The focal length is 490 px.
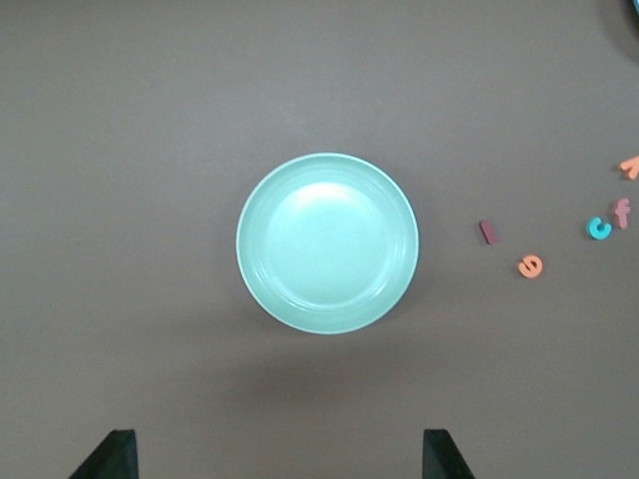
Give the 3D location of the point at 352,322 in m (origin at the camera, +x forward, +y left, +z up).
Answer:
(0.538, -0.037, -0.093)

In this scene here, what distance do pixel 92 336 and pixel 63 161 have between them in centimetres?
20.1

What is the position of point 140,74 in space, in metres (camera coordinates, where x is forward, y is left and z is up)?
(0.530, 0.196, 0.181)

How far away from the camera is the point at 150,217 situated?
1.779 feet

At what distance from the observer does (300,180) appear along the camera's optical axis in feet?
1.76

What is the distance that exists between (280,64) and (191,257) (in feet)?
0.77

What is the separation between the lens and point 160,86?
53.2 centimetres

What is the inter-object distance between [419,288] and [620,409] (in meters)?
0.29

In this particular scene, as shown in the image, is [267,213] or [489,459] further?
[489,459]

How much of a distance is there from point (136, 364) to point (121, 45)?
0.36 meters

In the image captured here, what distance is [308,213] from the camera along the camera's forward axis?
54.3 centimetres

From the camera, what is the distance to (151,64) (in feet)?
1.74

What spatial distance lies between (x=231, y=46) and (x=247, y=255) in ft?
0.75

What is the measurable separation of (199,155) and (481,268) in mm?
345

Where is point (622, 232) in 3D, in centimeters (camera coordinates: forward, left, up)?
(55.8, -34.8, 0.8)

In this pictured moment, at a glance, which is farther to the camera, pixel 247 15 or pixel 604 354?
pixel 604 354

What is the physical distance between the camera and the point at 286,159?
54.2 centimetres

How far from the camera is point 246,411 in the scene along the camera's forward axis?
56.3 centimetres

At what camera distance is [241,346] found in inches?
21.91

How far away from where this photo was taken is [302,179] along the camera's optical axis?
1.762ft
